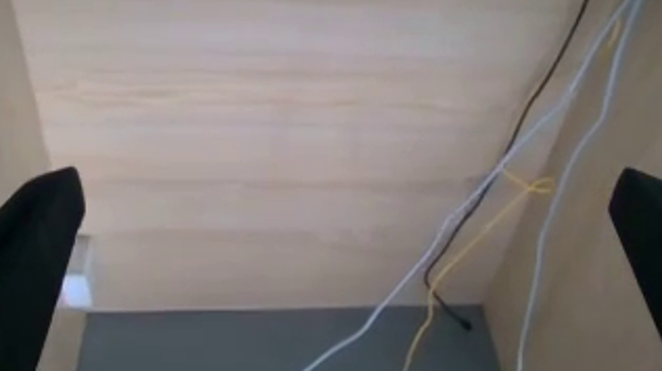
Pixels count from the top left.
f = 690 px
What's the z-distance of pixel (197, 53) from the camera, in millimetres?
887 mm.
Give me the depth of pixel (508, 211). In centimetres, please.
112.8 cm.
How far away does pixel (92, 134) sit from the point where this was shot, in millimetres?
953 mm.
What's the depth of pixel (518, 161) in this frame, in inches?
41.6 in.
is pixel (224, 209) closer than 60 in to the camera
Yes.
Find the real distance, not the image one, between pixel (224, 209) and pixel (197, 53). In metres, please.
0.282 m.
